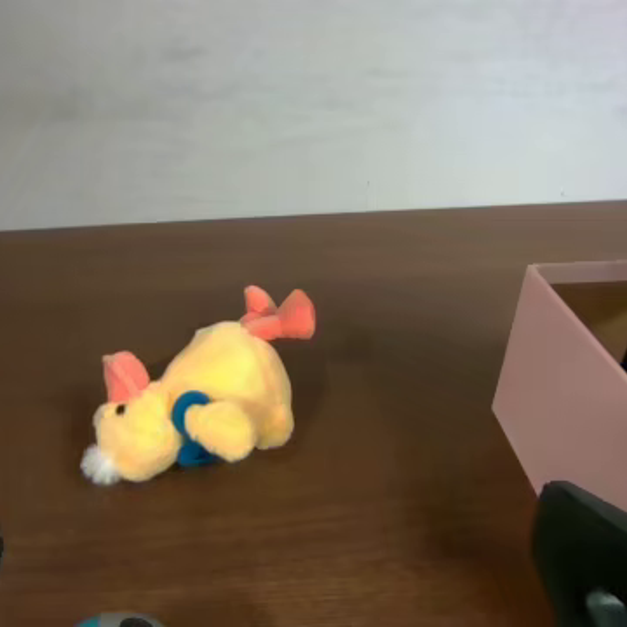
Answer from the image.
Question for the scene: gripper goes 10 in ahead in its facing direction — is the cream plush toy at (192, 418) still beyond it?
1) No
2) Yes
1
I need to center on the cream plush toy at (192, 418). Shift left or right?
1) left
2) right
1
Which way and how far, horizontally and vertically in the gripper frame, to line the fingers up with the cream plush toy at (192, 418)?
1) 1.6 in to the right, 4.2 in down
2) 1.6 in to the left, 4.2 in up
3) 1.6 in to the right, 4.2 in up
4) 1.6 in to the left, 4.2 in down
4
